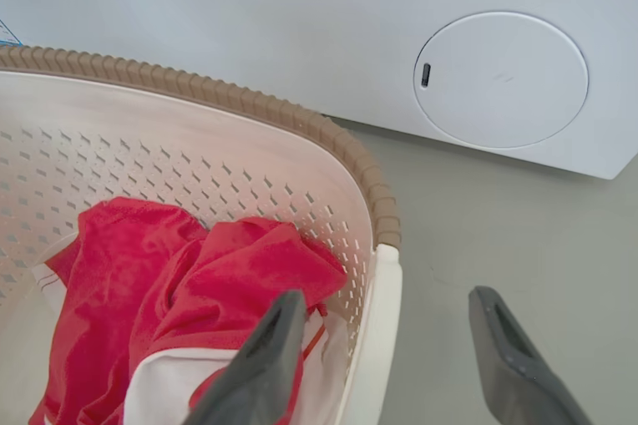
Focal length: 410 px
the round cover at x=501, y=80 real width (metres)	0.098
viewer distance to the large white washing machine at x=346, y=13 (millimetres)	227
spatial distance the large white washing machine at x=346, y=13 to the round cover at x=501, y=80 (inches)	3.8
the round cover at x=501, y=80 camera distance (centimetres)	24.0
